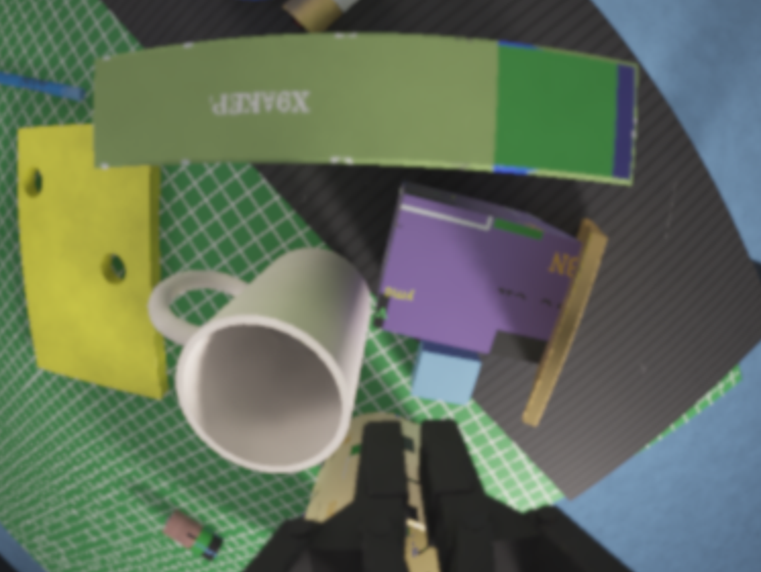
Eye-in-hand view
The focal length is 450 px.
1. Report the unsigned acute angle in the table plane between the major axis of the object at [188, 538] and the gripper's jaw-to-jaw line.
about 37°
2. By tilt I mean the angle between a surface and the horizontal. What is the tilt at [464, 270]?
about 0°
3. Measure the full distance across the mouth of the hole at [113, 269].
about 2 cm
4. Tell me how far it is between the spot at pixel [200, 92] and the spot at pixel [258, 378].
about 18 cm
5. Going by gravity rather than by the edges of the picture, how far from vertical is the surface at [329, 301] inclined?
about 0°
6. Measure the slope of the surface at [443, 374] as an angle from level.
about 0°
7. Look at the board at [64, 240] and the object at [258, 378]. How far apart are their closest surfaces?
about 5 cm
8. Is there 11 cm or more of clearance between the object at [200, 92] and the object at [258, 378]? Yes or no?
no
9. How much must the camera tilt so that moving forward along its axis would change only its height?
about 17°
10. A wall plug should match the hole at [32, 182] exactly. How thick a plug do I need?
about 2 cm
